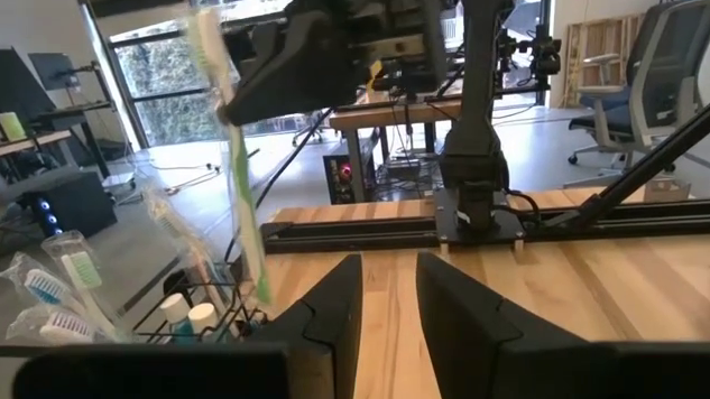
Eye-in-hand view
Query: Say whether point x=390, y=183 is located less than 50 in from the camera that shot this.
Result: Nope.
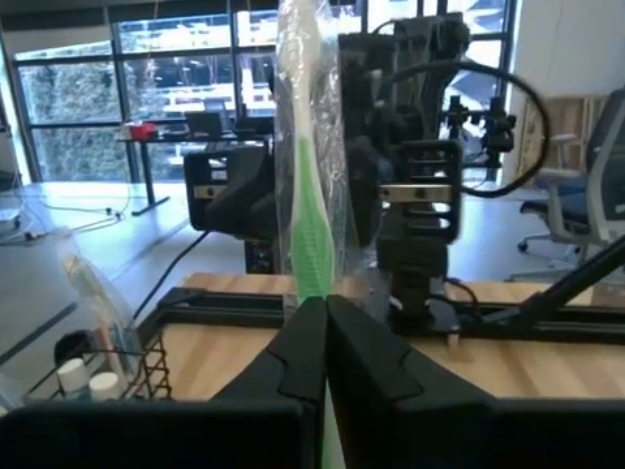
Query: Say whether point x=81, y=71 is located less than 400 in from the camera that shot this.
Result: Yep.
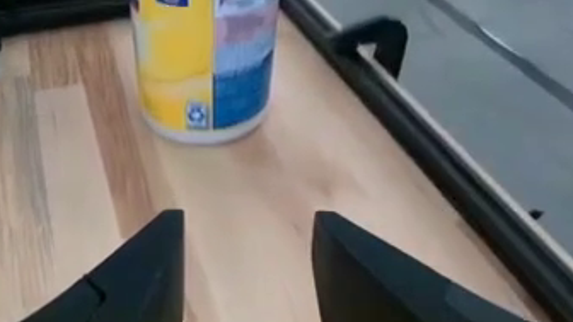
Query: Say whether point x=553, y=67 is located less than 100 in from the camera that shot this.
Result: Yep.
